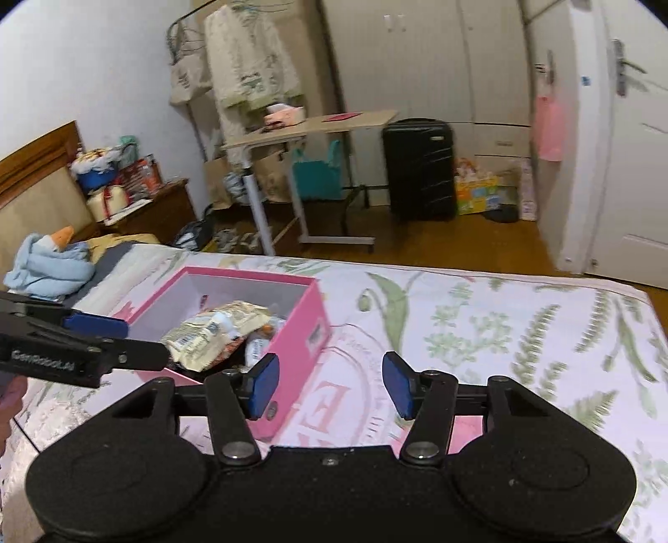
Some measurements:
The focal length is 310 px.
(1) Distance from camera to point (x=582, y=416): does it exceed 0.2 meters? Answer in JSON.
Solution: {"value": true}
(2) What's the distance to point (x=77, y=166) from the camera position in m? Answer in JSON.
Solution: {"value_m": 0.94}
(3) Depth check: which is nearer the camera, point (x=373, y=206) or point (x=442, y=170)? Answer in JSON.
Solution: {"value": "point (x=442, y=170)"}
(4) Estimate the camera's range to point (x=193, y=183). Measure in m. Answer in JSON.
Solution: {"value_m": 1.80}
